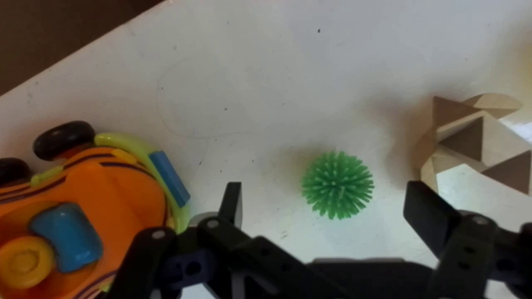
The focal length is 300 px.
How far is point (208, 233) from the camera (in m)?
0.108
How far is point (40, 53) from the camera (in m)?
0.977
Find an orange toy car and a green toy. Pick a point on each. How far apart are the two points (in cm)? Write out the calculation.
Orange toy car: at (120, 195), depth ≈ 12.7 cm
Green toy: at (337, 185), depth ≈ 16.6 cm
Difference across the image ≈ 9.9 cm
Depth difference = 16.6 - 12.7 = 3.9 cm
Straight-line distance = √(difference across the image² + depth difference²) = √(9.9² + 3.9²) = 10.6 cm
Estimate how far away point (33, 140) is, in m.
0.177
